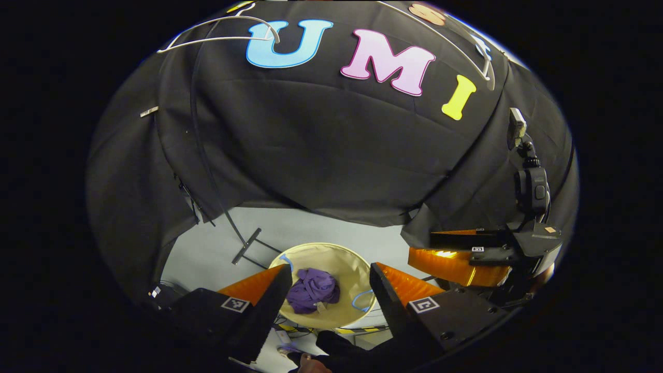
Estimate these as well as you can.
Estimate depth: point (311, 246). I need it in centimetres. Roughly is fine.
54 cm
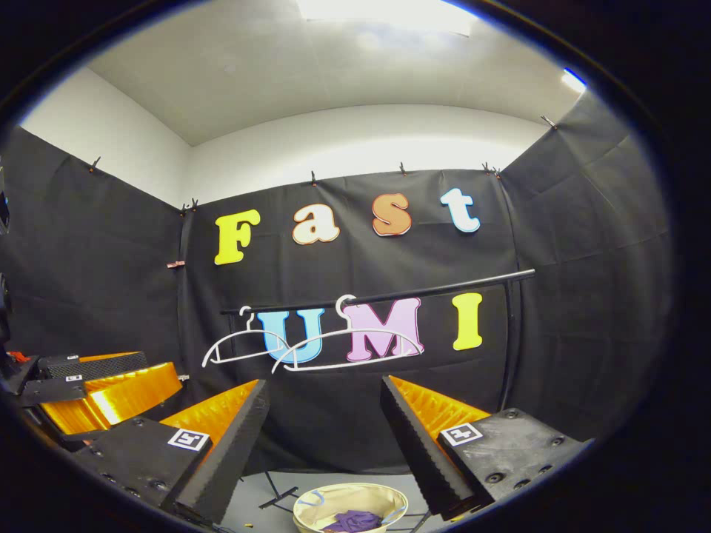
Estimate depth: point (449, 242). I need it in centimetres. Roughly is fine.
108 cm
